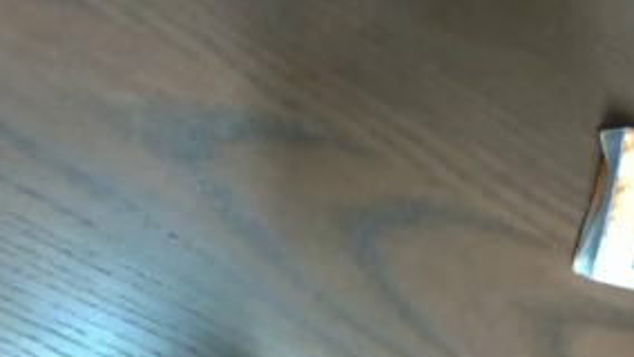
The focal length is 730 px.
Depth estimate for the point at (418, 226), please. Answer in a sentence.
The estimated depth of the point at (418, 226) from the camera is 13.8 in.
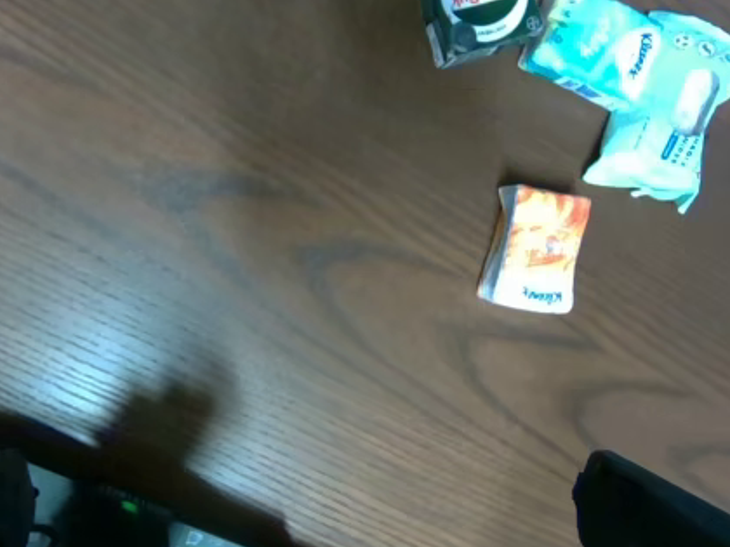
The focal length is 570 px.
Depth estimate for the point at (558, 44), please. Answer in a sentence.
The estimated depth of the point at (558, 44) from the camera is 13.9 in.
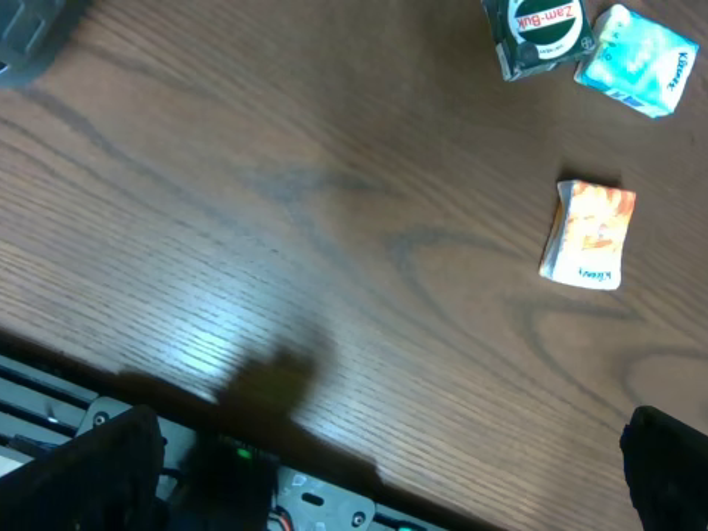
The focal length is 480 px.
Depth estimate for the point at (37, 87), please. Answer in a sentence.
The estimated depth of the point at (37, 87) from the camera is 12.5 in.
